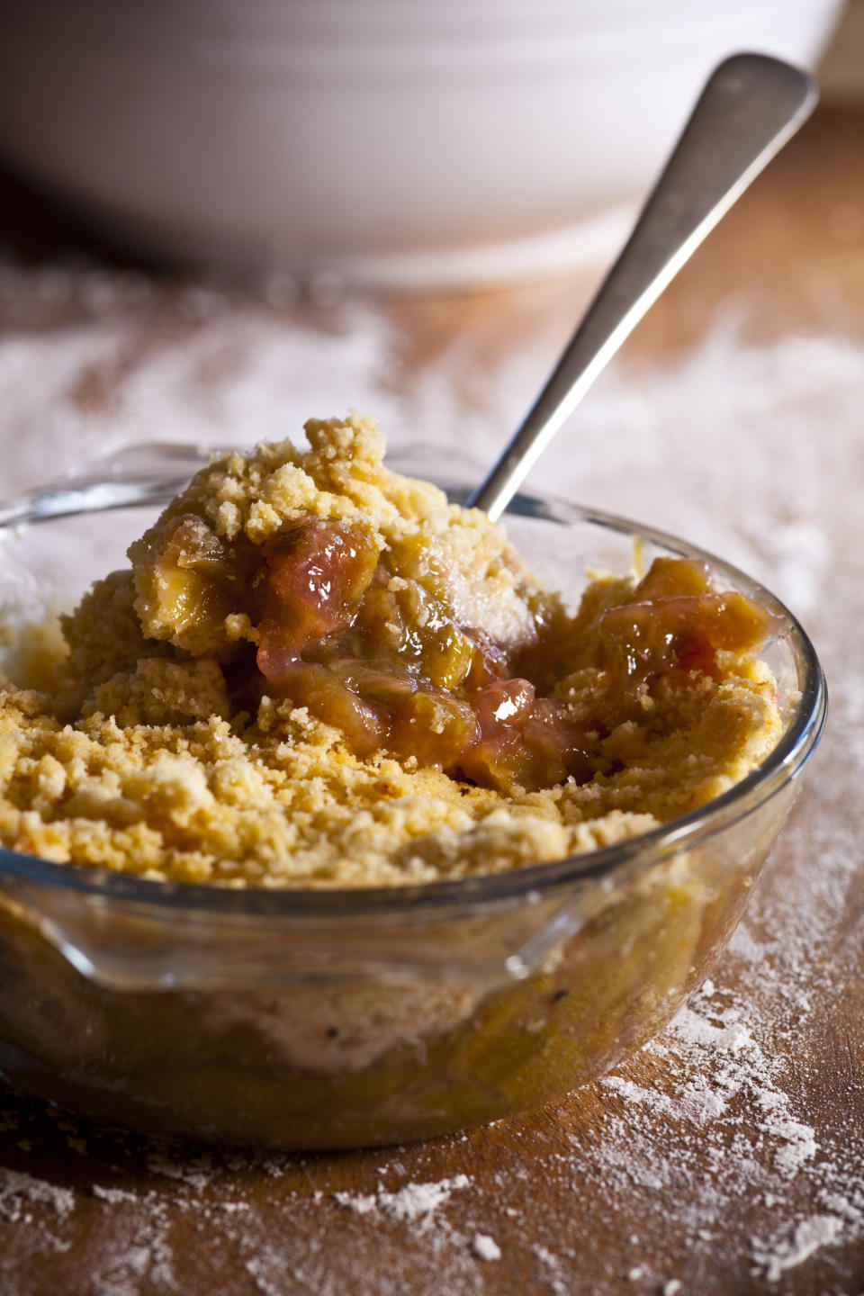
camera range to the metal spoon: 39.0 cm
